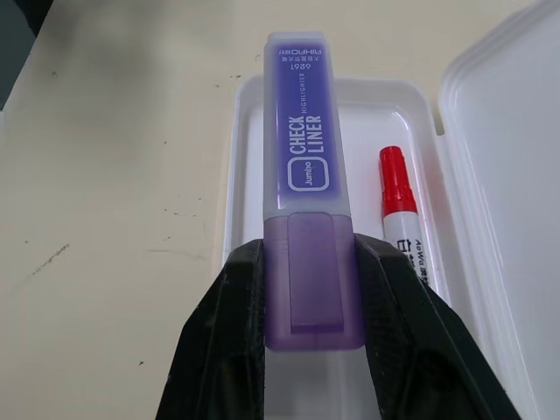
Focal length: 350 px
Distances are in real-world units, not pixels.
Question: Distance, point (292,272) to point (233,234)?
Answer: 62 millimetres

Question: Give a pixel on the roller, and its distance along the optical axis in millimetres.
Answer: roller not found

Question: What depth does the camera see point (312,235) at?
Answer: 95 millimetres

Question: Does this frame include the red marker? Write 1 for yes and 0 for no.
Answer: 1

